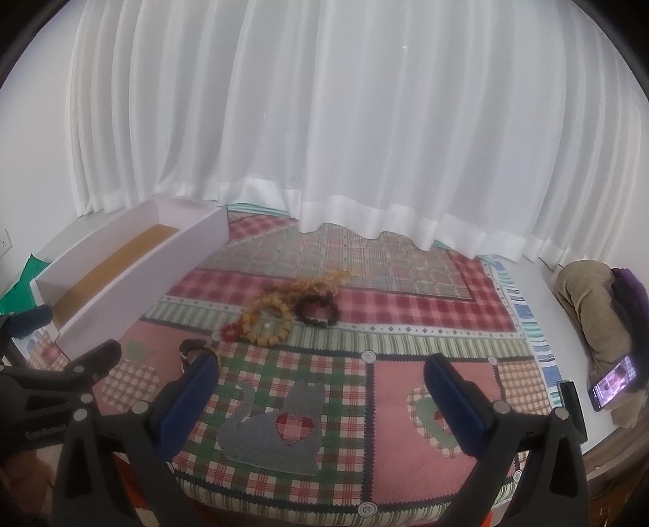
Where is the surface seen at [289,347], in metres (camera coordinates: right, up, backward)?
(-0.049, -0.106, -0.379)

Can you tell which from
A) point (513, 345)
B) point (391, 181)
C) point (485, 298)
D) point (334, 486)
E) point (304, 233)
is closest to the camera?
point (334, 486)

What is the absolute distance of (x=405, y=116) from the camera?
1.566ft

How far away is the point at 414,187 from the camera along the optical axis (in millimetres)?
601

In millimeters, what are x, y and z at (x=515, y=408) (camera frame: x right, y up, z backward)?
(335, -220, -285)

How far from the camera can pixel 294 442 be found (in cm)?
26.1

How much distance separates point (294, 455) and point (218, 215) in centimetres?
50.7

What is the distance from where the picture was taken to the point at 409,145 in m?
0.532

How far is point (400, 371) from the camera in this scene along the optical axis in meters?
0.353

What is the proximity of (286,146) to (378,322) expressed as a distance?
508 mm

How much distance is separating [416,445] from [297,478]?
0.159 m

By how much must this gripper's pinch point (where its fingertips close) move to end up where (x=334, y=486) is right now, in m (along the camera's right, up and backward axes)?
(0.015, -0.206, -0.088)

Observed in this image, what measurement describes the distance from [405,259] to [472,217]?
9.53 inches

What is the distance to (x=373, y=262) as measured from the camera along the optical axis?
576mm

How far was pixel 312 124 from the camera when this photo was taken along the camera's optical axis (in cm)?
49.5

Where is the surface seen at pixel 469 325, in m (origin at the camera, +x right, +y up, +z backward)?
(0.303, -0.093, -0.435)

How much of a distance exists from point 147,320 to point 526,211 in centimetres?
104.1

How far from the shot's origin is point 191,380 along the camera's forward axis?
8.7cm

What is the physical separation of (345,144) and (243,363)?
548 millimetres

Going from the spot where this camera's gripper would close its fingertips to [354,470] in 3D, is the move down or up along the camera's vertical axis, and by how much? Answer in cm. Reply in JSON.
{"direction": "down", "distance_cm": 19.4}

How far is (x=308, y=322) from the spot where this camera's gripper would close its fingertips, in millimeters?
293

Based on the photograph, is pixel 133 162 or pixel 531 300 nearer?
pixel 531 300

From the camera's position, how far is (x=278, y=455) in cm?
24.4

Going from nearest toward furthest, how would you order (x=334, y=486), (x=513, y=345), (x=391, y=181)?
(x=334, y=486) < (x=513, y=345) < (x=391, y=181)

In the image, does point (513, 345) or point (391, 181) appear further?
point (391, 181)

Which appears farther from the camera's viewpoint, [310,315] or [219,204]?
[219,204]

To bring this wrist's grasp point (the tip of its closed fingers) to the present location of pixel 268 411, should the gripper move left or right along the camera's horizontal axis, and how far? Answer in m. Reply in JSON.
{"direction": "left", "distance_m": 0.070}
